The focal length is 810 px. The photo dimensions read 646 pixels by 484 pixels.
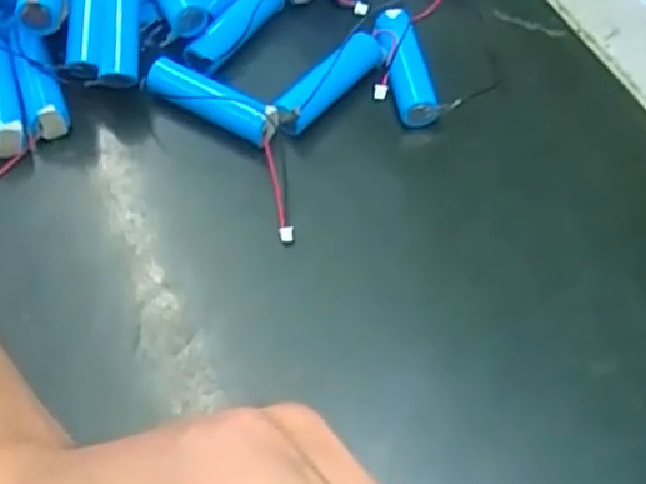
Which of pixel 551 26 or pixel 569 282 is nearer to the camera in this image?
pixel 569 282

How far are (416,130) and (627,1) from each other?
12.1 cm

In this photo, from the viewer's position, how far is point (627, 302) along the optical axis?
0.255 metres

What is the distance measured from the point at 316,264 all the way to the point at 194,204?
0.167 feet

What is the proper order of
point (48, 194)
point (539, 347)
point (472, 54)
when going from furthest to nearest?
1. point (472, 54)
2. point (48, 194)
3. point (539, 347)

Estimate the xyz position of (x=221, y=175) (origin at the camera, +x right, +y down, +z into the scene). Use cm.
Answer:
(-3.6, -2.4, 28.4)

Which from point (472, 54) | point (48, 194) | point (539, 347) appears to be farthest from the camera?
point (472, 54)

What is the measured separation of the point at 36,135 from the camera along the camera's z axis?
0.283 metres

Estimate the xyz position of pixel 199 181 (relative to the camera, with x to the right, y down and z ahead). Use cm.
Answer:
(-4.4, -2.2, 28.5)

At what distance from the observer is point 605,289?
257 millimetres

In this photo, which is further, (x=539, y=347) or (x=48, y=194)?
(x=48, y=194)

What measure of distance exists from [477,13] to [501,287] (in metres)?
0.129

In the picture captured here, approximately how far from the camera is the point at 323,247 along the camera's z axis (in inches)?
10.45

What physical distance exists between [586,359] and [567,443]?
1.07 inches

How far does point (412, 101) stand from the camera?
0.287m

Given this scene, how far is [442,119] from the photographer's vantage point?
291 millimetres

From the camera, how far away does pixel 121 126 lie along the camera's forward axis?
0.289 metres

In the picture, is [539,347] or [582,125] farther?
[582,125]

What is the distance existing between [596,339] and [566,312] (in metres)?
0.012

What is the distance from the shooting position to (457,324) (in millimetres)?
253

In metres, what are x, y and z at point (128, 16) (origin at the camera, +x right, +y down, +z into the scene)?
(-0.075, -0.087, 0.304)

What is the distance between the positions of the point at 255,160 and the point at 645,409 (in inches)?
5.79

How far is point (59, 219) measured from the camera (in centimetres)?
28.3
